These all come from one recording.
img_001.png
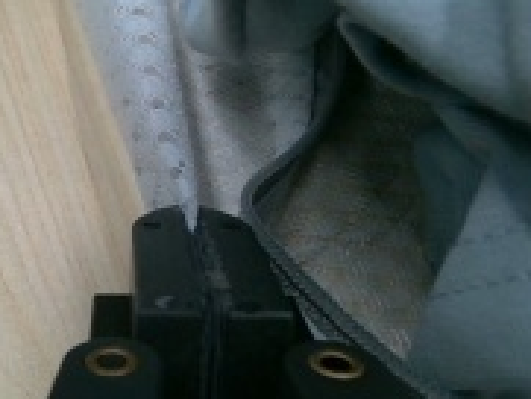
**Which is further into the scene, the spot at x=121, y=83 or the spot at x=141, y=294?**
the spot at x=121, y=83

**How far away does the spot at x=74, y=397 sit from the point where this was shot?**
59 mm

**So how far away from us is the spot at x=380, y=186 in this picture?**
115 mm

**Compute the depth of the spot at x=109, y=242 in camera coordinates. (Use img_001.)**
110 mm

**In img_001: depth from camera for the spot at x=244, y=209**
99 mm

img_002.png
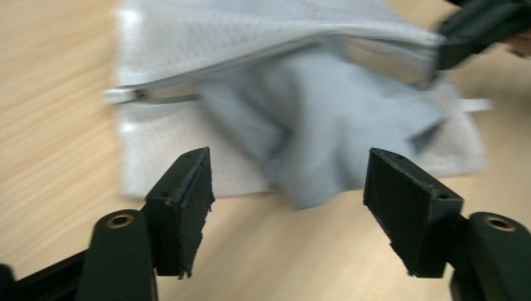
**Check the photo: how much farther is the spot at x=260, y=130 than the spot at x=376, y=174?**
92 mm

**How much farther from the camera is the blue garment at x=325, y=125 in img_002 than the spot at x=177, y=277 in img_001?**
72 mm

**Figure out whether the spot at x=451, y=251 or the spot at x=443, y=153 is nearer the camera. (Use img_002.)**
the spot at x=451, y=251

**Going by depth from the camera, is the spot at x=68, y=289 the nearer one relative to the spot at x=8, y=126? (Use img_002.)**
yep

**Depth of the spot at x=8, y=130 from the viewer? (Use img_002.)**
188 mm

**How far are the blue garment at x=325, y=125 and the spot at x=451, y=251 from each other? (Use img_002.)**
91 mm

